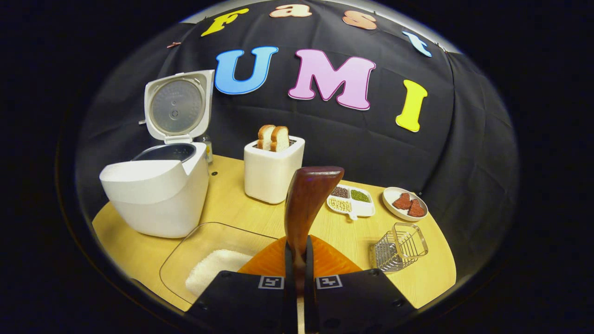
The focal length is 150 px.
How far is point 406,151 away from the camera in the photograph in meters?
0.591

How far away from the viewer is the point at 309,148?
651 mm

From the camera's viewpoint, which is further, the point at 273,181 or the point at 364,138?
the point at 364,138

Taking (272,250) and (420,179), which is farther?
(420,179)

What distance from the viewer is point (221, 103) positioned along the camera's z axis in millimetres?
581

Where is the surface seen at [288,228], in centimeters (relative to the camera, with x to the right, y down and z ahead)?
(-0.7, 4.8, 10.1)

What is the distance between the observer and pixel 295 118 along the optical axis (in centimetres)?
59.7

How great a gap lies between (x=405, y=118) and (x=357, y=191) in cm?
46.5

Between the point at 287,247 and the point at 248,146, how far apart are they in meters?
0.299

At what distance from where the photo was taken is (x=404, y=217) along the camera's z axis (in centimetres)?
34.3

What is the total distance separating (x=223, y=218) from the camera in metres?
0.308

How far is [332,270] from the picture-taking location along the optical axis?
0.246 feet

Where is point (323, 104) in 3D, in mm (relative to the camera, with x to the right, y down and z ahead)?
(107, -309, 554)

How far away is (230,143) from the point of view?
2.233 ft

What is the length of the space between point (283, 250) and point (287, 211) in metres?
0.045

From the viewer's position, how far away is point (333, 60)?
44.7 centimetres

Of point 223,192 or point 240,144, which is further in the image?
point 240,144

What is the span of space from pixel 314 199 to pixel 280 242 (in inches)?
2.71

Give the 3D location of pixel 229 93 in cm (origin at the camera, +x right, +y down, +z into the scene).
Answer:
(-31.9, -40.4, 55.2)

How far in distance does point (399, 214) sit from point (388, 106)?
19.93 inches

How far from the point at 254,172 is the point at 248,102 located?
431 mm

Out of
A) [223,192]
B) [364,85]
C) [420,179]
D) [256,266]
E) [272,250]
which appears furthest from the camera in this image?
[420,179]

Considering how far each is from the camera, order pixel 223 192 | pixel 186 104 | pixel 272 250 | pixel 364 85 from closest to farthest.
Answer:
pixel 272 250 → pixel 186 104 → pixel 223 192 → pixel 364 85
